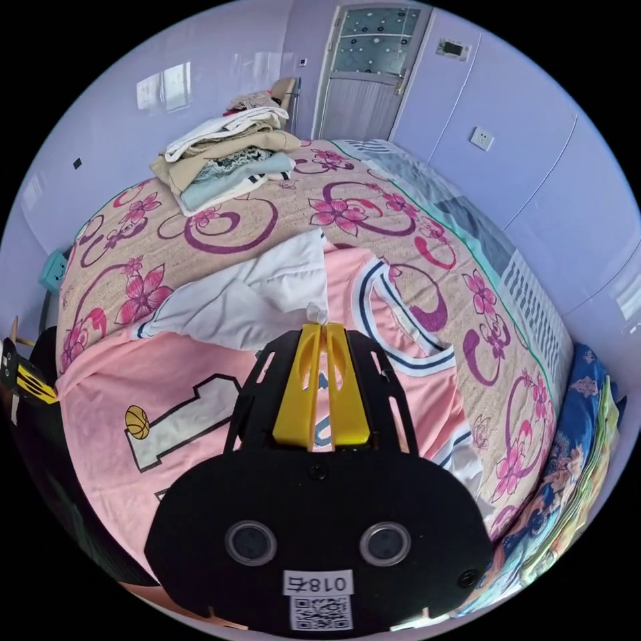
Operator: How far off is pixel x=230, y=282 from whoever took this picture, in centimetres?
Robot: roughly 24.6 centimetres
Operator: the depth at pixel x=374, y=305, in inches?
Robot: roughly 11.0 inches
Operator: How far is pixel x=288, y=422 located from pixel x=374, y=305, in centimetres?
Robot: roughly 24.5 centimetres
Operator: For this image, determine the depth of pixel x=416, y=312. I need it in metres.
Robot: roughly 0.289 metres
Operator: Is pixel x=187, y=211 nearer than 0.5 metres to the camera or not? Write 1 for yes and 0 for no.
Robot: 1
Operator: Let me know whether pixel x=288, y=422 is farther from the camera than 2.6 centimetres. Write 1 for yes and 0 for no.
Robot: 1
